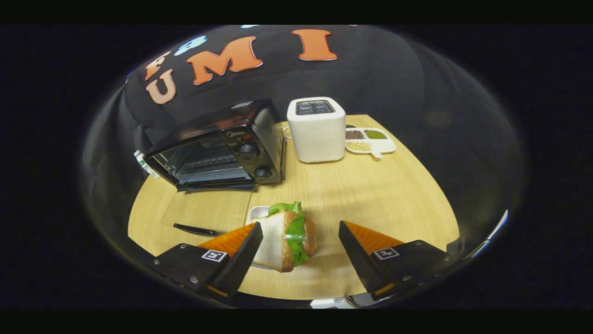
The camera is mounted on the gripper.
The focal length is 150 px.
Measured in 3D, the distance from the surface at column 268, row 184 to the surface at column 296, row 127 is 0.158 m.
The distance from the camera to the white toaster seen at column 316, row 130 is 0.290 m.
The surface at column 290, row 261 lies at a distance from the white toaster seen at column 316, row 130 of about 0.260 m.
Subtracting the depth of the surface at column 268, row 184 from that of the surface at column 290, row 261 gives -0.212 m.
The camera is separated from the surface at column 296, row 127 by 0.286 m.
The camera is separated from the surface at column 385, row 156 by 0.344 m.
